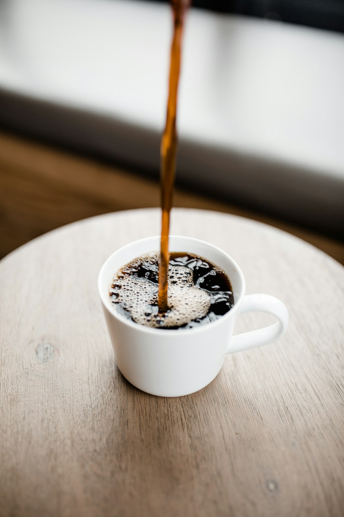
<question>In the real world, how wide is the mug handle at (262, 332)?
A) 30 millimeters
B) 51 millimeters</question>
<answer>A)</answer>
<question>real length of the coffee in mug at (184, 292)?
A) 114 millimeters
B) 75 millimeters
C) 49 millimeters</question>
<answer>B)</answer>
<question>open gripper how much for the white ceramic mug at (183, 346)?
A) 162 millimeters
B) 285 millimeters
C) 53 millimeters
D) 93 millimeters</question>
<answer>D)</answer>
